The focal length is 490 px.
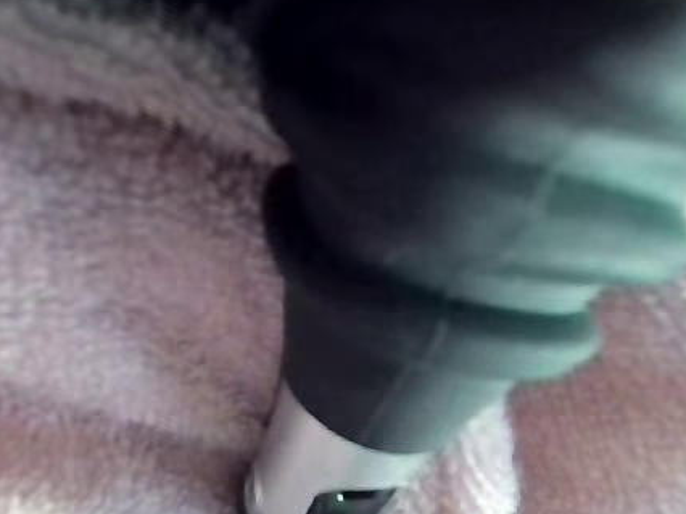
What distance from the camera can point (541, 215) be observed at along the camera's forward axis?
0.071 meters

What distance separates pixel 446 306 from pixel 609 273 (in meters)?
0.022

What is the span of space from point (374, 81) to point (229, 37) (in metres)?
0.042

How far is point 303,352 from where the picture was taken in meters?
0.089

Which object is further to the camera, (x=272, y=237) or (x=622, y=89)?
(x=272, y=237)

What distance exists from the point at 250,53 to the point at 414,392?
7.0 centimetres

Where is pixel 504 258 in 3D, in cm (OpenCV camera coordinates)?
(2.4, 0.0, 7.5)

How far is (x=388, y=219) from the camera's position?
0.076 metres

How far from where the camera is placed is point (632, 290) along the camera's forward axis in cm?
9.8

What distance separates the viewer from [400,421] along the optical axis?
0.089 meters

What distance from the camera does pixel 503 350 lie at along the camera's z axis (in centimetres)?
8.1

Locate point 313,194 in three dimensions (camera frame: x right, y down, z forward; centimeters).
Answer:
(-0.5, -1.1, 8.4)

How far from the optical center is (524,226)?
0.237 ft

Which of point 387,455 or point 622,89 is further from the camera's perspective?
point 387,455

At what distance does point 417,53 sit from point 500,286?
0.036 metres

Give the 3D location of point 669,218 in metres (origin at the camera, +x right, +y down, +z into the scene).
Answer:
(0.044, -0.005, 0.072)

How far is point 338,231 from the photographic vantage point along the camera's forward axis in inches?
3.20

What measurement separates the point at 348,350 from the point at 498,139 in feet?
0.135

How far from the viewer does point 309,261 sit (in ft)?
0.274
